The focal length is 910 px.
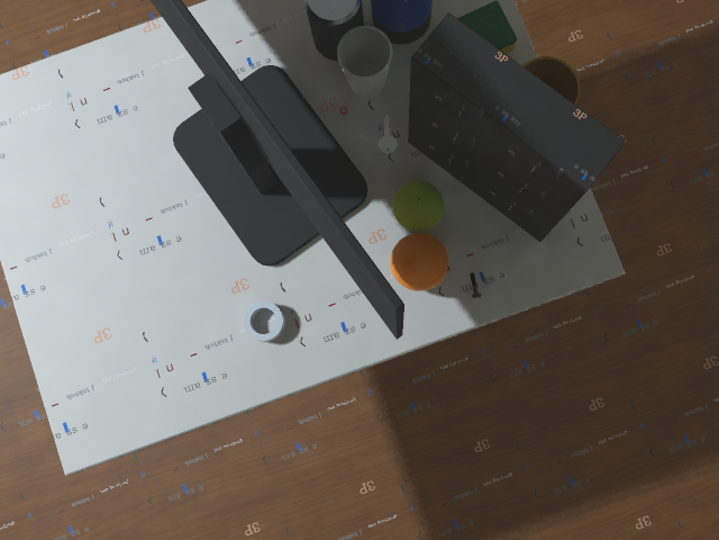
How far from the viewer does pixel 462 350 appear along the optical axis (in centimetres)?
170.6

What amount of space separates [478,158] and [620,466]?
0.90m

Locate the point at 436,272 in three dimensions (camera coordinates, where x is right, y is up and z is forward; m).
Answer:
(0.090, -0.003, 1.066)

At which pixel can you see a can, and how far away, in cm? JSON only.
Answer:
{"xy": [333, 23], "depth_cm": 104.6}

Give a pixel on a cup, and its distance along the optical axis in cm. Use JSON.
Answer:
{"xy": [365, 59], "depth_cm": 114.6}

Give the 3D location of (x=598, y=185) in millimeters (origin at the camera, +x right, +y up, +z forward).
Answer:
(456, 162, 1738)

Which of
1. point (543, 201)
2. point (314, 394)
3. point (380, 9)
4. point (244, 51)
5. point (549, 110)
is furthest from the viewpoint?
point (314, 394)

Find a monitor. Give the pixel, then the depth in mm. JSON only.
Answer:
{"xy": [269, 201], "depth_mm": 1133}

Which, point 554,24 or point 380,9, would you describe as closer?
point 380,9

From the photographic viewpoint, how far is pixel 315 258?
113.1 centimetres

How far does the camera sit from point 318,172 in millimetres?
1135

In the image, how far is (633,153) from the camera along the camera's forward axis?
1.74 meters

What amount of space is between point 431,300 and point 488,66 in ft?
1.15

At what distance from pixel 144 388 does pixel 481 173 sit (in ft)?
1.58

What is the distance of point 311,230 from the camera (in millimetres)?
1126

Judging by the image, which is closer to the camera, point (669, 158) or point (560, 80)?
point (560, 80)

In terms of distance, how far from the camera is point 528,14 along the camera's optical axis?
1791 millimetres

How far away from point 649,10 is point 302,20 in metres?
0.90

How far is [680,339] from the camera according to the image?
1.69 m

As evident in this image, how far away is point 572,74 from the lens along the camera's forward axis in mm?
1067
